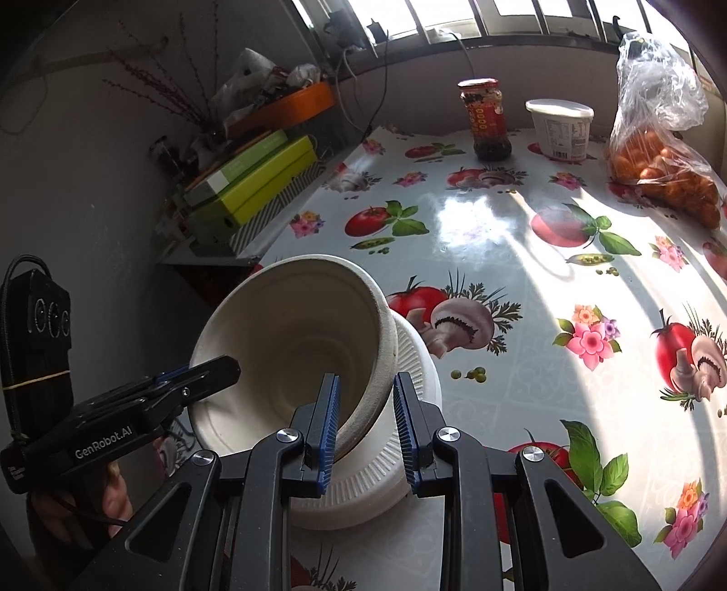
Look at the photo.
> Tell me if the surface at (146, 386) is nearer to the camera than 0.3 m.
yes
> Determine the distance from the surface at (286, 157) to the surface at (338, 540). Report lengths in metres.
approx. 0.634 m
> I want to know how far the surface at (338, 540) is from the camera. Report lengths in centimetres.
approx. 13.7 cm
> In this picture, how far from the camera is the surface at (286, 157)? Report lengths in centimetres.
approx. 52.4 cm
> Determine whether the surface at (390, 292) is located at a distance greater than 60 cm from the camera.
no
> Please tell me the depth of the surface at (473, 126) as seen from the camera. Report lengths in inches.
approx. 13.7 in
